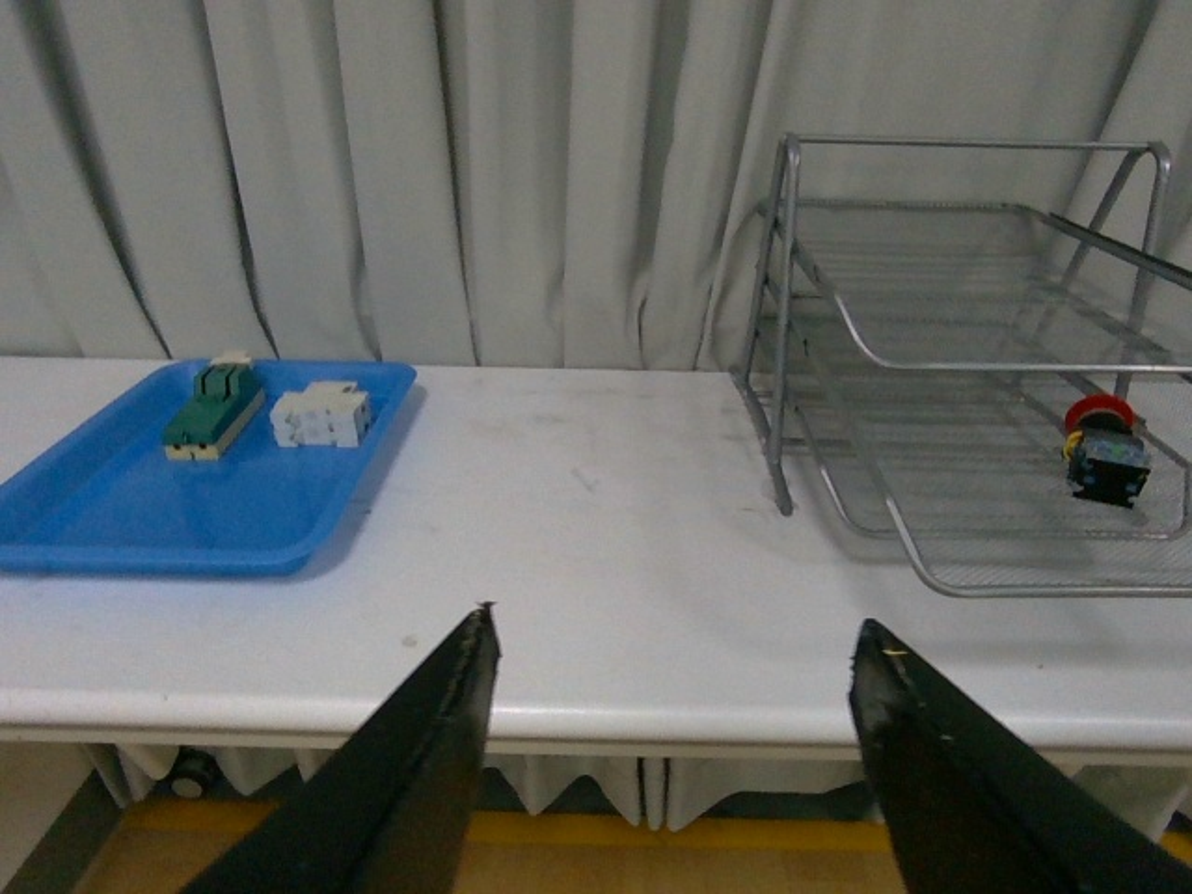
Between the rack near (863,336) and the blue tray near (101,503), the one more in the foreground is the rack.
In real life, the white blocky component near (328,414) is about 3.3 in long.
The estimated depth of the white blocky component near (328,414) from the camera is 25.4 in.
